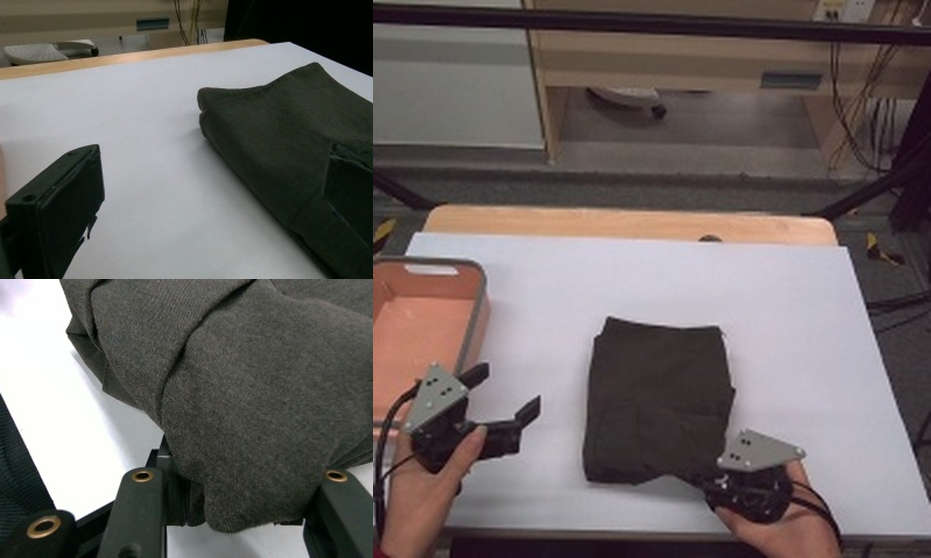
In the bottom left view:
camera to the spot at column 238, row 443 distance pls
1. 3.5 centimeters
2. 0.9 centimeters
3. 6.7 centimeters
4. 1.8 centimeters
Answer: 3
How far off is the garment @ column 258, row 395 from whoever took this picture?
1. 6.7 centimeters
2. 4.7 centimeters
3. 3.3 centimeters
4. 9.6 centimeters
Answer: 1
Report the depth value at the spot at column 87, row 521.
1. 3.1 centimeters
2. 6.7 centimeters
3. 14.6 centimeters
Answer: 2
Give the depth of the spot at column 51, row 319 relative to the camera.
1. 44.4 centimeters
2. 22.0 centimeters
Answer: 2
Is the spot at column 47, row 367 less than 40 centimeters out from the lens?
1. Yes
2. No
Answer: 1
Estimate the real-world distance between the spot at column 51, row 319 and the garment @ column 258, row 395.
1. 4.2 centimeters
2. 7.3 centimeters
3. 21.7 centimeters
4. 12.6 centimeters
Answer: 3
